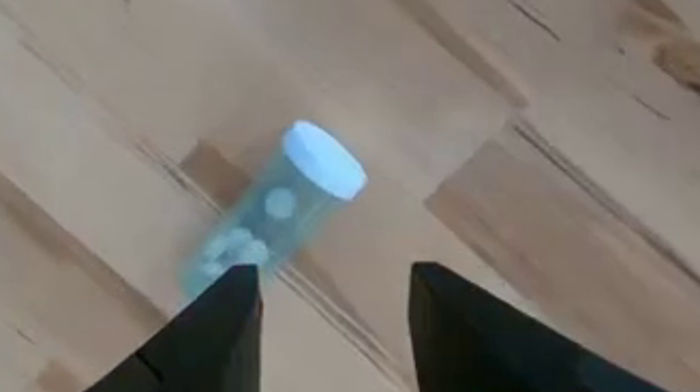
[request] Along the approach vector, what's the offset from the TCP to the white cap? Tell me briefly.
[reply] The white cap: 9.9 cm.
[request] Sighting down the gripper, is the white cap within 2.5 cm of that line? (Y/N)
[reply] Y
